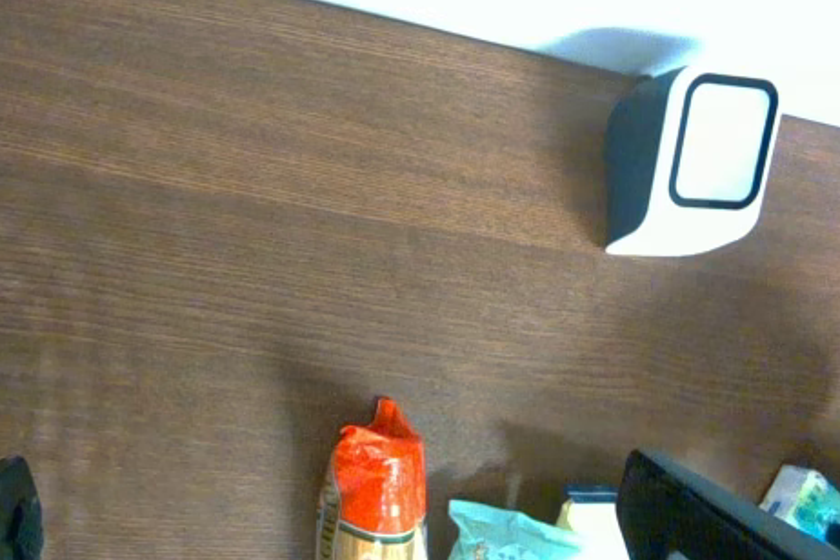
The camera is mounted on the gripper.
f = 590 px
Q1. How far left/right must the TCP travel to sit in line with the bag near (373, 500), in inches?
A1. right by 0.9 in

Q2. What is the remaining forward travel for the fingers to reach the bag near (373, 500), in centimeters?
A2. 17.2 cm

